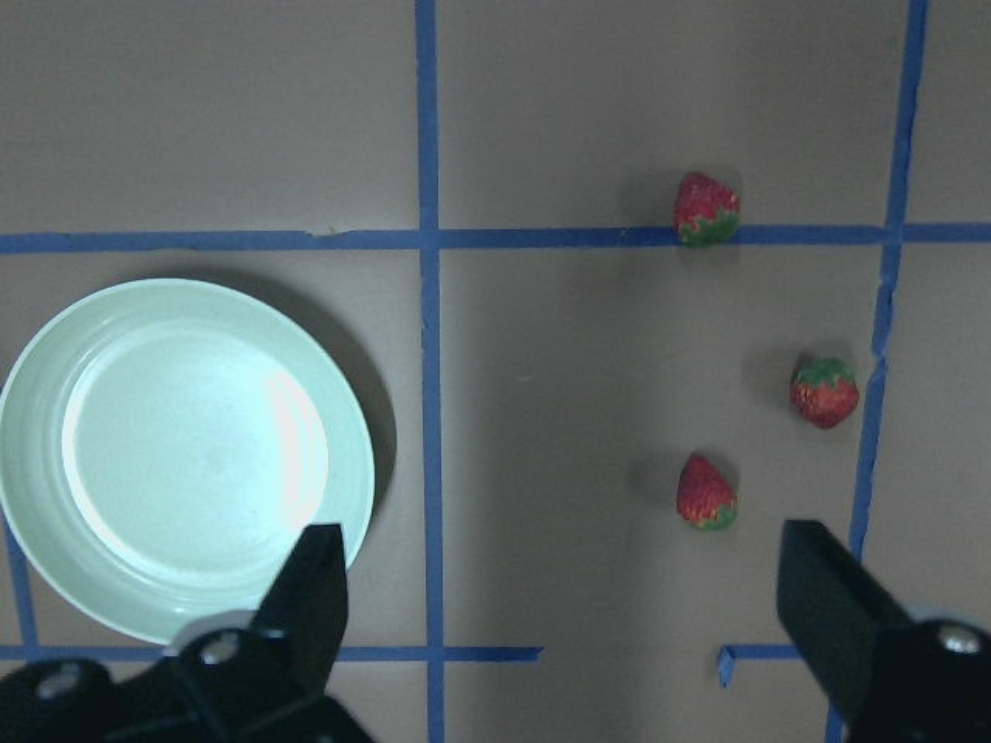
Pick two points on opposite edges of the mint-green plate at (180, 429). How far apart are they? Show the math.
Actual span: about 19.4 cm
Opposite edges: (11, 525), (341, 374)
Span in pixels = sqrt((341 - 11)^2 + (525 - 374)^2) = 363 px
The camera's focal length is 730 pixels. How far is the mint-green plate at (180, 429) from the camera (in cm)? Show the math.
Depth = focal length * actual span / span in pixels = 730 * 19.4 / 363 = 39.0 cm
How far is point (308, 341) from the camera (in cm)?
35.7
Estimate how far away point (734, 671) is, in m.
0.428
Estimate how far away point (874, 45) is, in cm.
35.0
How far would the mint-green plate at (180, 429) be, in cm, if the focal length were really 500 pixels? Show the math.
Depth = focal length * actual span / span in pixels = 500 * 19.4 / 363 = 26.7 cm
